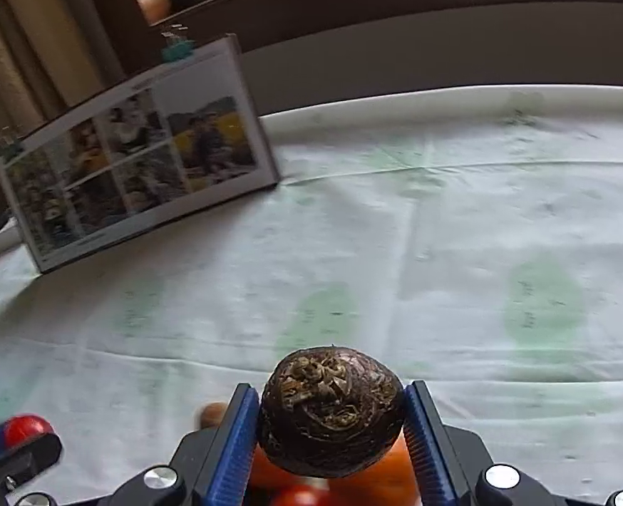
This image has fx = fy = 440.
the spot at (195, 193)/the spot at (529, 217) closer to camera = the spot at (529, 217)
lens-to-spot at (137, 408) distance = 0.235 m
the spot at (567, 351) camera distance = 0.177 m
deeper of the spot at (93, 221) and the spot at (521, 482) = the spot at (93, 221)
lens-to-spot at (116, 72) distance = 0.799 m
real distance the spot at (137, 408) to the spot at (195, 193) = 0.212 m
